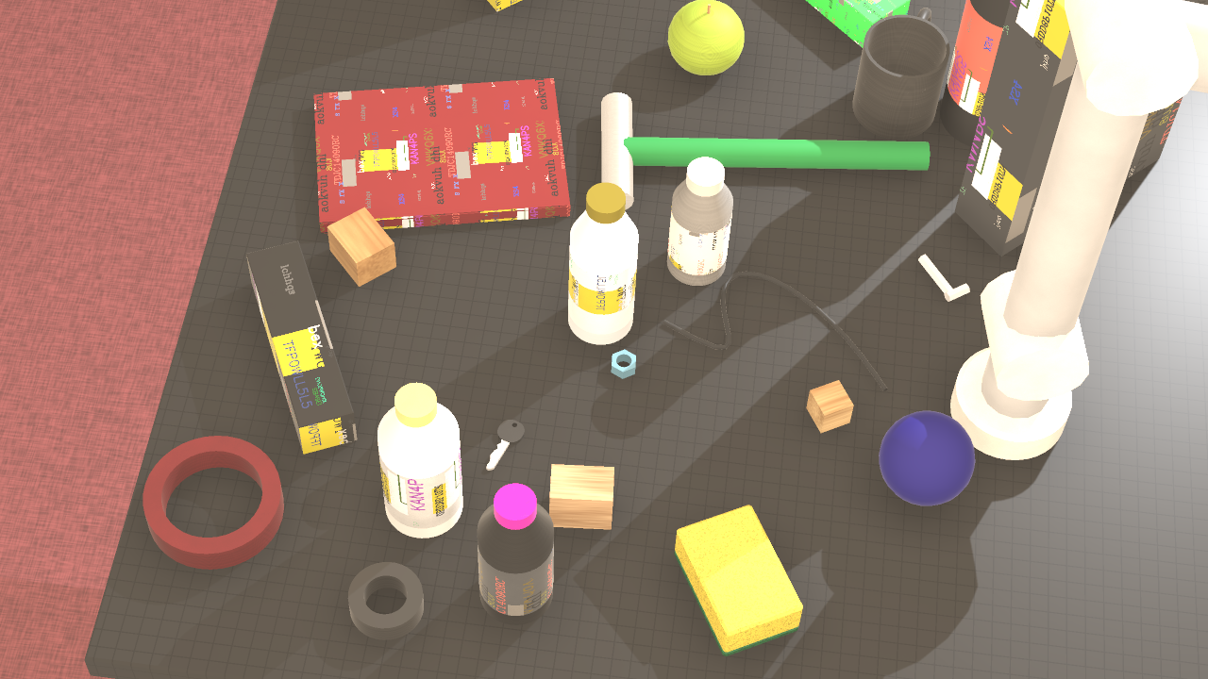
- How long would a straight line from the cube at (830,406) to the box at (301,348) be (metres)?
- 0.42 m
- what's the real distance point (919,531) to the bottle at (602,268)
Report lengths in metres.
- 0.32 m
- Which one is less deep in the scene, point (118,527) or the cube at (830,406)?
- the cube at (830,406)
